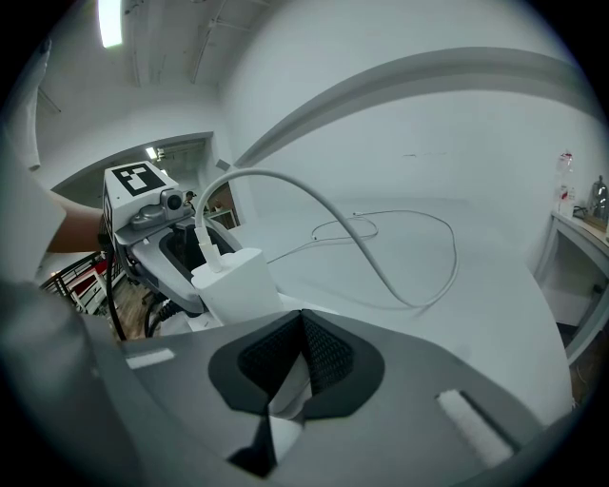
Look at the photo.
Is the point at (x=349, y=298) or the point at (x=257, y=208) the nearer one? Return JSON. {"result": "point at (x=349, y=298)"}
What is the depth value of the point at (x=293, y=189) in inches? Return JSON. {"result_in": 58}
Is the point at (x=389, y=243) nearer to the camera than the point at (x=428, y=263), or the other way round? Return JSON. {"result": "point at (x=428, y=263)"}
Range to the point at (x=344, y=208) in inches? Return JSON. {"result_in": 25}
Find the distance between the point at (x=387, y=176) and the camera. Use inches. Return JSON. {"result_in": 31}
